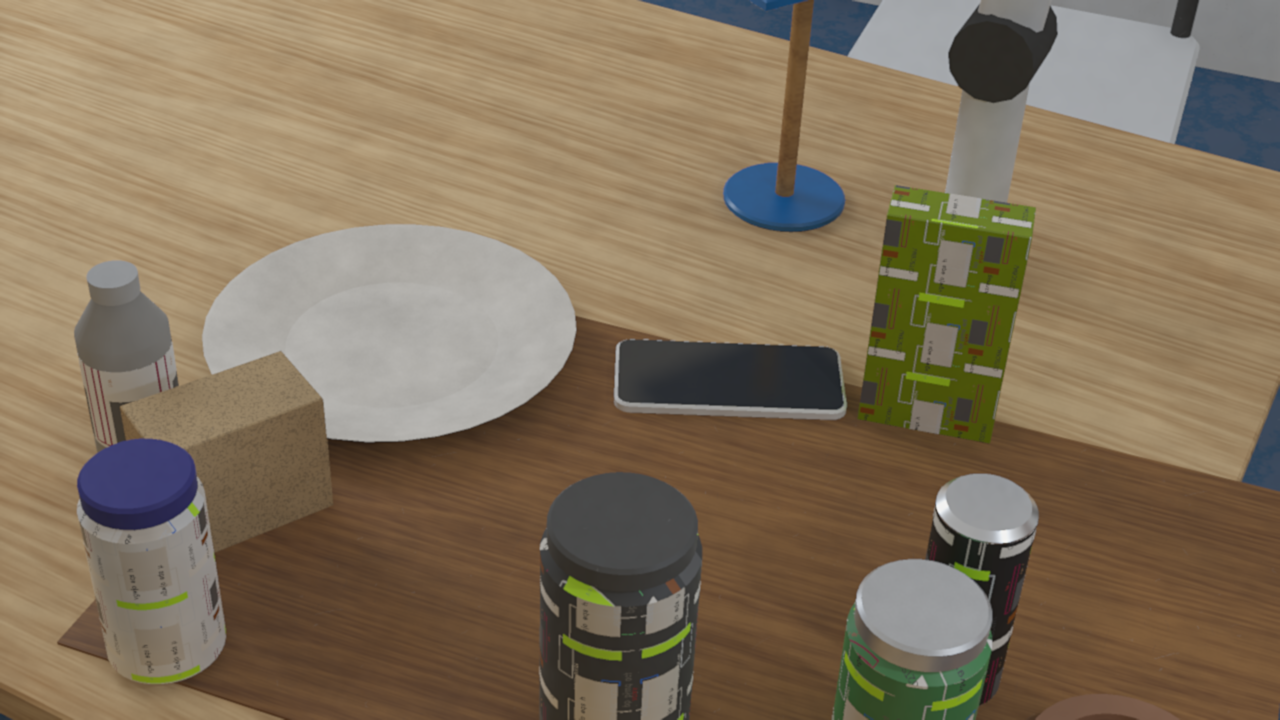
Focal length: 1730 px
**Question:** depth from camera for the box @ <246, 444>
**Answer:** 101 cm

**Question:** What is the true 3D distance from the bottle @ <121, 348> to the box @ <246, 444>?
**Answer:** 11 cm

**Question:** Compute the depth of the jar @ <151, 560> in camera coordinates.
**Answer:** 89 cm

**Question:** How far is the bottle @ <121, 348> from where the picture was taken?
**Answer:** 105 cm

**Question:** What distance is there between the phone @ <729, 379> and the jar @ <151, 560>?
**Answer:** 44 cm

